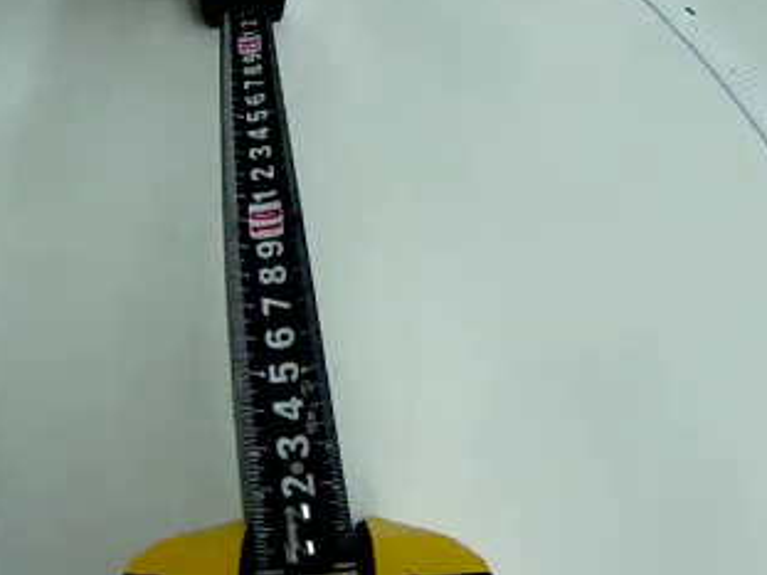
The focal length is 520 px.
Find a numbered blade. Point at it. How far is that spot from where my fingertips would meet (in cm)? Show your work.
Where the fingertips would meet: pixel (328, 516), depth ≈ 12.5 cm
Numbered blade: pixel (294, 489), depth ≈ 11.8 cm
Ahead = object depth - fingertip depth = 11.8 - 12.5 = -0.7 cm
Right of the fingertips ≈ -0.8 cm
Down from the fingertips ≈ -1.1 cm
Straight-line distance = sqrt(ahead^2 + right^2 + down^2) = sqrt((-0.7)^2 + (-0.8)^2 + (-1.1)^2) = 1.5 cm
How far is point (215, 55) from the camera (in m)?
0.225
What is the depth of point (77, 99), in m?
0.214
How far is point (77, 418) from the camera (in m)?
0.142
